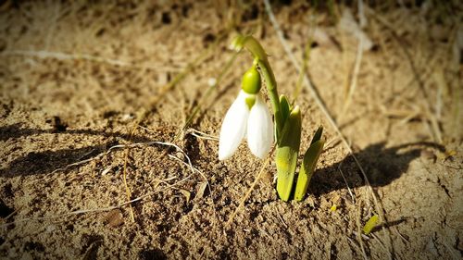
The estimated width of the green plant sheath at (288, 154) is 0.007 meters.
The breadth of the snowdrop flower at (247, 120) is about 0.016 meters.
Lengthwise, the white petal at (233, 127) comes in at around 0.023 meters.
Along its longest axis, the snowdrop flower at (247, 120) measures 0.031 meters.
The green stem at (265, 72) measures 0.003 meters across.
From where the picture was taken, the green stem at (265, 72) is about 0.176 meters away.
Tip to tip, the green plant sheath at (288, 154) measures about 0.034 meters.
